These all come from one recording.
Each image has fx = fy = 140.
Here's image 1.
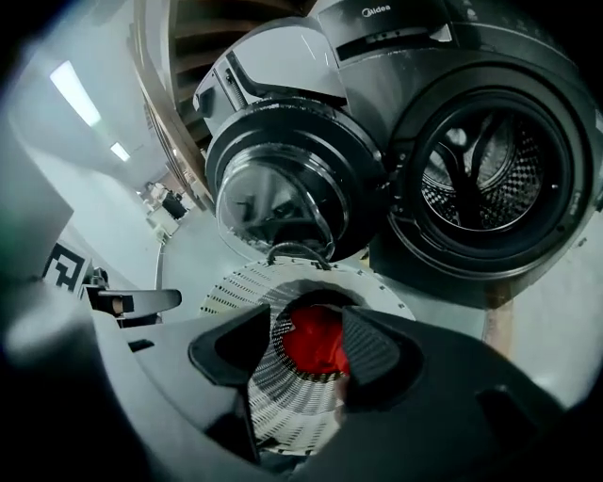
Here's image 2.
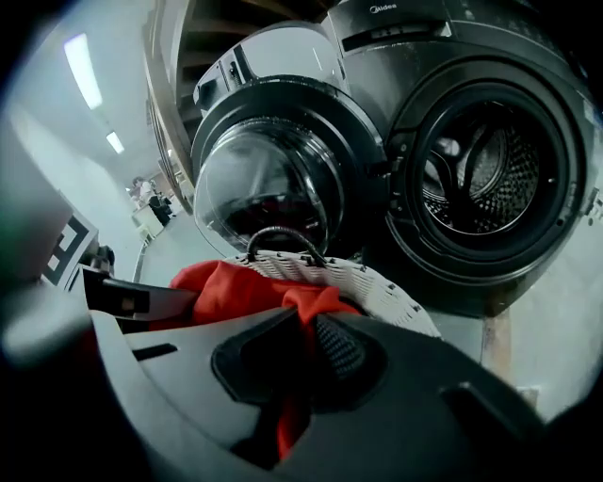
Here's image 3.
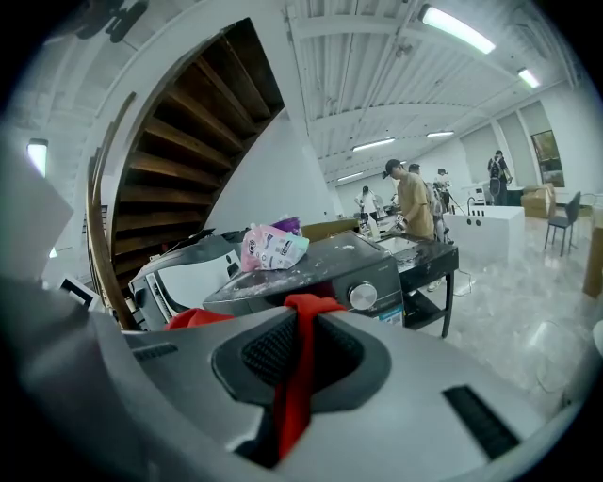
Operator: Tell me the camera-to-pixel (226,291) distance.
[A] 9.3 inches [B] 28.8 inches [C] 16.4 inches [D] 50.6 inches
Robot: C
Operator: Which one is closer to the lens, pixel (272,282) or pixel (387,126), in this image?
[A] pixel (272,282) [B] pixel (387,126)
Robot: A
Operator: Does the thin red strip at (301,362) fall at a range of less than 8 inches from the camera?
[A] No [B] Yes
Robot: B
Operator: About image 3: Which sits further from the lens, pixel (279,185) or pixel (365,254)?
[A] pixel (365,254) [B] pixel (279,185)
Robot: B
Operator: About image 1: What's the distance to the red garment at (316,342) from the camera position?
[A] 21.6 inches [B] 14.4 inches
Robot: B
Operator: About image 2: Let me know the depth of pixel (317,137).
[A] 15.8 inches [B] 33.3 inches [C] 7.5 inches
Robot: C
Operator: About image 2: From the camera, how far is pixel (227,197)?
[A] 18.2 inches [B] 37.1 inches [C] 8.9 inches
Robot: C
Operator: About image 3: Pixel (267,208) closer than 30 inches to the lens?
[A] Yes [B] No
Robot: B
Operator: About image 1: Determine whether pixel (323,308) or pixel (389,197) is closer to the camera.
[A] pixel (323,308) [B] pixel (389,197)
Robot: B
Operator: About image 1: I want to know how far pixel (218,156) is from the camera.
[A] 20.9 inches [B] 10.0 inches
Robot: B
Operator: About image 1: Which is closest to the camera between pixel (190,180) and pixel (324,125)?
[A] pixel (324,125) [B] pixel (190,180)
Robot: A
